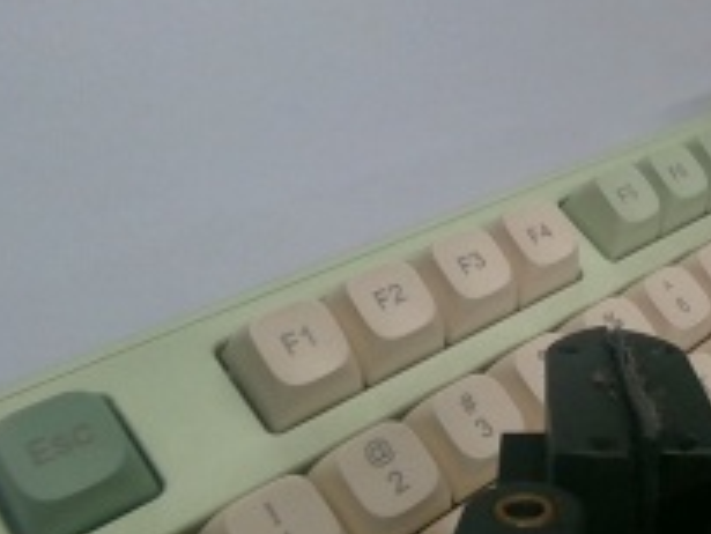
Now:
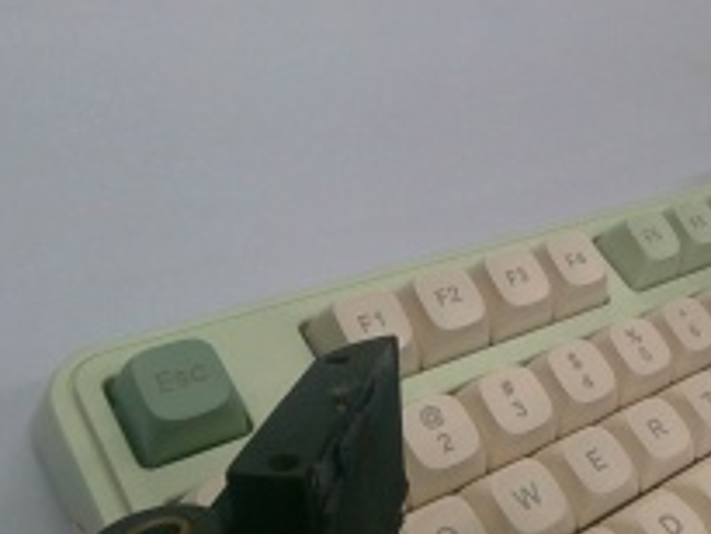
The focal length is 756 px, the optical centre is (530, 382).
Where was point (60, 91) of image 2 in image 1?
out of view
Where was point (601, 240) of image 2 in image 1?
[568, 203]
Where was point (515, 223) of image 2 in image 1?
[471, 183]
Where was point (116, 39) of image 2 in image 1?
out of view
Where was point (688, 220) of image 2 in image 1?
[667, 170]
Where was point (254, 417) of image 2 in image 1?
[167, 474]
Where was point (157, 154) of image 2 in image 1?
[46, 138]
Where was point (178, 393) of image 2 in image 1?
[58, 463]
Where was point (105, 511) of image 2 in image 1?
out of view
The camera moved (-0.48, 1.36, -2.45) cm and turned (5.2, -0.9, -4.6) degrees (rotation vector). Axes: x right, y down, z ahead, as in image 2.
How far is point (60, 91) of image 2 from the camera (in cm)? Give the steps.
Same point in image 1: out of view, so can't triangulate
Estimated depth ≈ 22.2 cm
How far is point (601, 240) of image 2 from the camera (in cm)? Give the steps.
Same point in image 1: (568, 203)
Lens distortion: small
Corrected for the turn = (568, 203) rotated by (-5.2, 0.9, 4.6) degrees = (590, 278)
Disparity in y = 278 - 240 = 38 px
Pixels from centre = 278 - 382 = -104 px
Depth = (focal length × move down - pixels from centre × move ahead) / disparity = (756 × 1.36 - (-104) × (-2.45)) / 38 = (1028.16 - 254.8) / 38 = 773.36 / 38 = 20.4 cm
